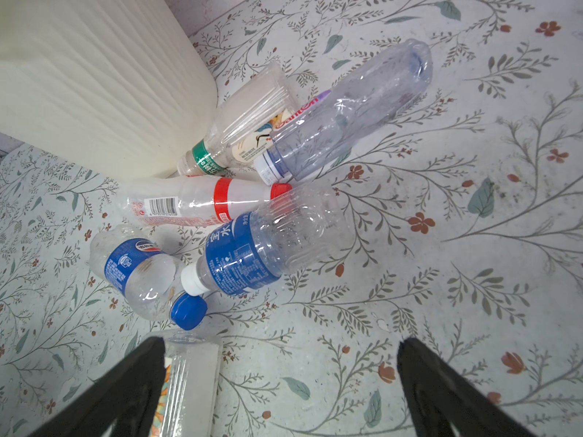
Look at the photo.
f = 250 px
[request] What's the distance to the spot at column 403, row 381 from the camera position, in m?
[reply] 0.096 m
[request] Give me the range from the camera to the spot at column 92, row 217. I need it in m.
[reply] 0.386 m
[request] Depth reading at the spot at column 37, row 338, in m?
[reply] 0.344 m
